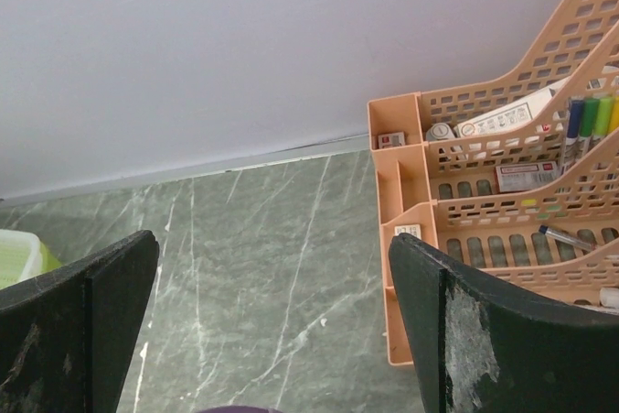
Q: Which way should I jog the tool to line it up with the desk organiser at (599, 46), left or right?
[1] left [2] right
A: 2
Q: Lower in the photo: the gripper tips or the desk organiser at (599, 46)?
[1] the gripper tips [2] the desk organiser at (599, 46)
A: 1
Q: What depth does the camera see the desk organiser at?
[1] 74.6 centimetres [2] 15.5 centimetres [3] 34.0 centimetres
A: 3
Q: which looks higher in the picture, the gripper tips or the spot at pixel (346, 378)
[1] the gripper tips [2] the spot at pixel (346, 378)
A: 1
